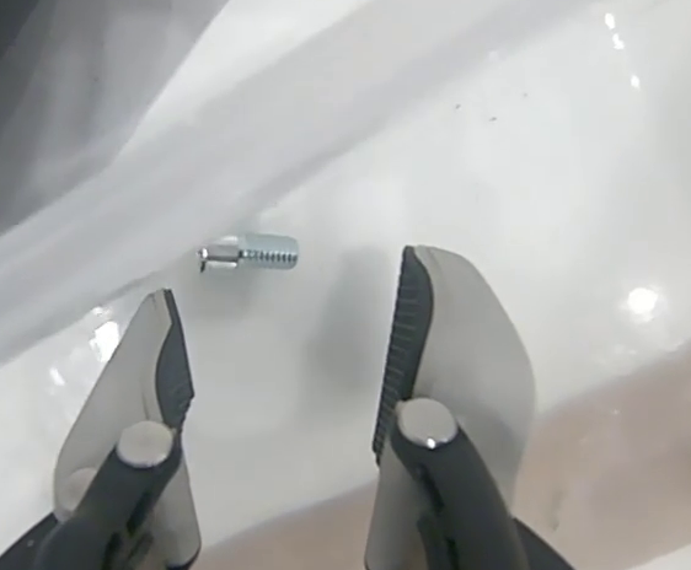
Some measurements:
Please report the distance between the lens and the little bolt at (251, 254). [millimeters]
Around 131 mm
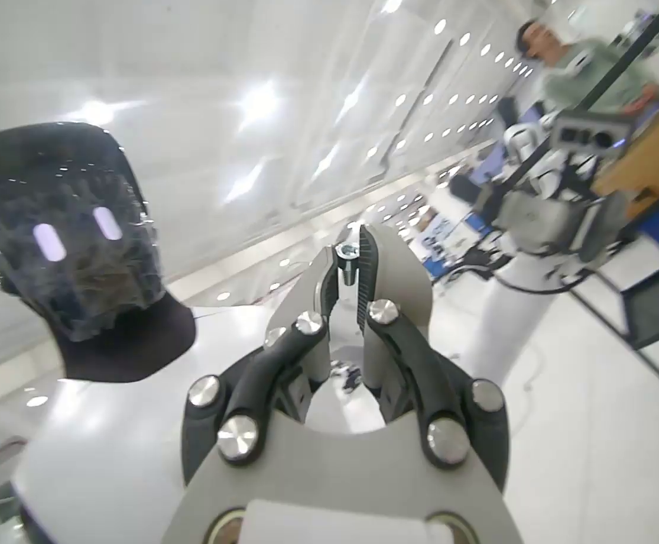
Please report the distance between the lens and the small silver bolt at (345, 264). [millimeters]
Around 119 mm
